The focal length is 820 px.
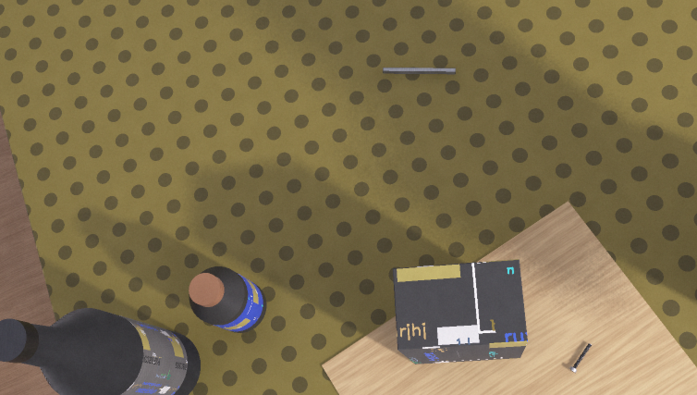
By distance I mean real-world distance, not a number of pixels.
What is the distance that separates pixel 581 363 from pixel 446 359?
13.4 centimetres

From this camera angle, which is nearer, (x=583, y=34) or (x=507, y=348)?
(x=507, y=348)

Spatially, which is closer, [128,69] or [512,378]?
[512,378]

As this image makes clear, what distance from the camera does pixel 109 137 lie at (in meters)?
0.95

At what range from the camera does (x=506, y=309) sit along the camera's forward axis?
25.77 inches

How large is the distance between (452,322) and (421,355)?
0.08m

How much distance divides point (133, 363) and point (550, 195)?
0.44 metres

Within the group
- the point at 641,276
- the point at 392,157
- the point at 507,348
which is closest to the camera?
the point at 507,348

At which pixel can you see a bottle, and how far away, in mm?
(226, 300), 769 mm

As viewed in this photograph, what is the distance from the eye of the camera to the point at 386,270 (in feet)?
2.80

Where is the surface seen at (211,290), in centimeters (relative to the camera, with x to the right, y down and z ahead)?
(-12.6, 8.6, 75.3)

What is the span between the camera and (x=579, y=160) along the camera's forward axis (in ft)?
2.79

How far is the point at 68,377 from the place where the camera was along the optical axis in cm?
64.7

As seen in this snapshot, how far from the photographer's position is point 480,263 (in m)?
0.67

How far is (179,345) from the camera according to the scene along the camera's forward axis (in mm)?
814

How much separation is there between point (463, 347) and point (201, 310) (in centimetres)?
25.7

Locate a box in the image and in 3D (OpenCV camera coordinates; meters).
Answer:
[460,312], at (0.090, 0.092, 0.660)

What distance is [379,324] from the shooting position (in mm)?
839

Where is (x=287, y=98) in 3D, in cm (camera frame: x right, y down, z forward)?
(-6.8, -11.1, 92.2)
